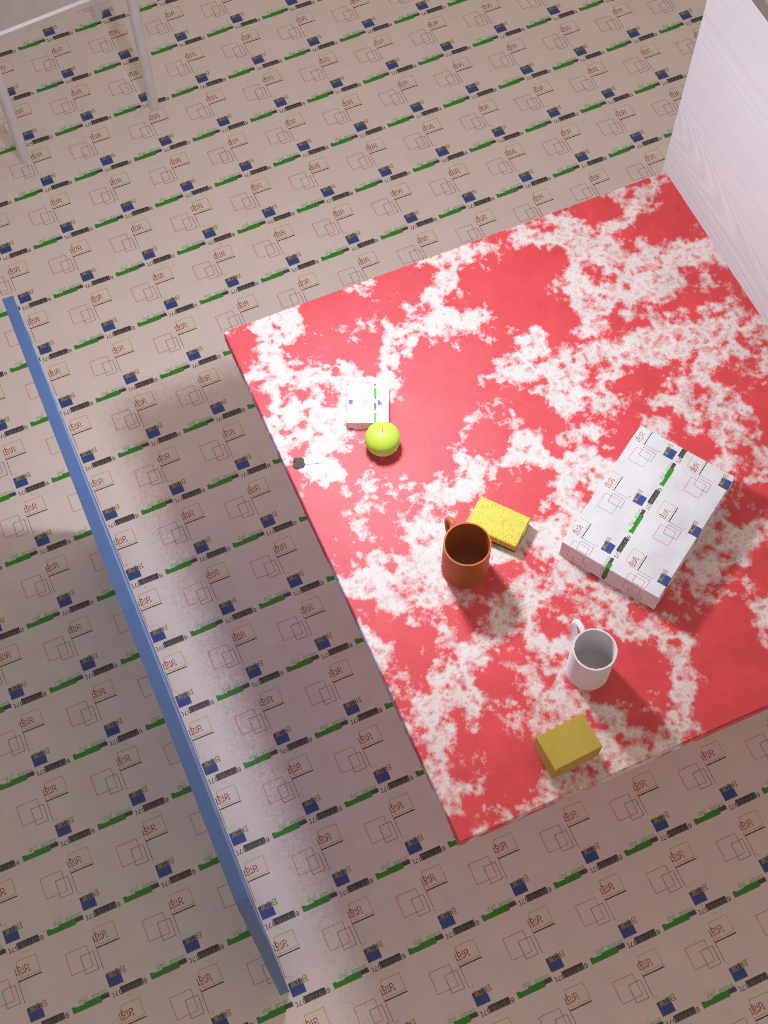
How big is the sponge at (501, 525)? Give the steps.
True size ≈ 10.1 cm
Opposite edges: (473, 511), (522, 536)
Size in the image = √((522 − 473)² + (536 − 511)²) = 55 px
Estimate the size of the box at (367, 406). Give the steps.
True size ≈ 7.8 cm
Opposite edges: (347, 406), (388, 406)
Size in the image = 388 − 347 = 41 px
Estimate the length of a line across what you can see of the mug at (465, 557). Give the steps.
True size ≈ 12.0 cm
Opposite edges: (463, 588), (468, 522)
Size in the image = √((468 − 463)² + (588 − 522)²) = 66 px
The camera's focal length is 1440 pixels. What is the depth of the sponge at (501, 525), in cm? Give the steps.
Depth = focal length × true size / size in the image = 1440 × 10.1 / 55 = 264.4 cm
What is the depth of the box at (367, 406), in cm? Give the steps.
Depth = focal length × true size / size in the image = 1440 × 7.8 / 41 = 274.0 cm
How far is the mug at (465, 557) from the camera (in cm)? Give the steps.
Depth = focal length × true size / size in the image = 1440 × 12.0 / 66 = 261.8 cm
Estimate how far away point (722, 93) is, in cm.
269.3
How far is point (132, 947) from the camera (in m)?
2.98
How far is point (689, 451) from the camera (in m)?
2.74
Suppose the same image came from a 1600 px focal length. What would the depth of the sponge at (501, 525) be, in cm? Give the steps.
Depth = focal length × true size / size in the image = 1600 × 10.1 / 55 = 293.8 cm
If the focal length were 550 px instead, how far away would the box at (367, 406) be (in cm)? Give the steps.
Depth = focal length × true size / size in the image = 550 × 7.8 / 41 = 104.6 cm
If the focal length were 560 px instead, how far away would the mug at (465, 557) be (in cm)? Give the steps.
Depth = focal length × true size / size in the image = 560 × 12.0 / 66 = 101.8 cm
